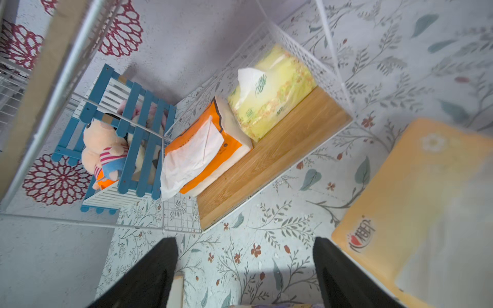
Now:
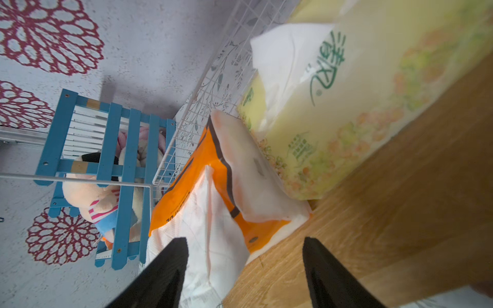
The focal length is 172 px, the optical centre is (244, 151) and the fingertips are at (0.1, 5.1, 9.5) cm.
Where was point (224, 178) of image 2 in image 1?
[218, 120]
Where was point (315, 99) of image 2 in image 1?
[256, 95]
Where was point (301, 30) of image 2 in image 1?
[255, 71]
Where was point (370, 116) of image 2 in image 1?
[270, 102]
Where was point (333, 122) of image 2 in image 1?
[260, 104]
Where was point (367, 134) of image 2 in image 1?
[269, 109]
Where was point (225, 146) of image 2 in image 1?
[220, 109]
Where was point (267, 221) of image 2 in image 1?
[232, 137]
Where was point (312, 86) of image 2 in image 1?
[256, 91]
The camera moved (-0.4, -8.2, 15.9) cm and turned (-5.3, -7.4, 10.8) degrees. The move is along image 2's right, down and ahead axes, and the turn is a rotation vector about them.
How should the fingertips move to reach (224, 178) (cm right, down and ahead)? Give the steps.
Same point in image 1: (218, 120)
Lens distortion: small, but non-square pixels can throw off triangulation
Estimated depth ≈ 11.2 cm
Right of the camera = (x - centre x) * depth / focal length = (224 - 244) * 11.2 / 172 = -1.3 cm
Down from the camera = (y - centre y) * depth / focal length = (178 - 151) * 11.2 / 172 = 1.8 cm
Offset = (right, down, depth) - fingertips = (-1.3, 1.8, 11.2) - (0.1, 5.1, 9.5) = (-1.4, -3.3, 1.7) cm
Is that point where the fingertips would close? no
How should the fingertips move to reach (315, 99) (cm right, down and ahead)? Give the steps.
Same point in image 1: (256, 95)
Lens distortion: small, but non-square pixels can throw off triangulation
Estimated depth ≈ 9.4 cm
Right of the camera ≈ 3.9 cm
Down from the camera ≈ -2.7 cm
Offset = (right, down, depth) - fingertips = (3.9, -2.7, 9.4) - (0.1, 5.1, 9.5) = (3.8, -7.8, -0.1) cm
Is that point where the fingertips would close? no
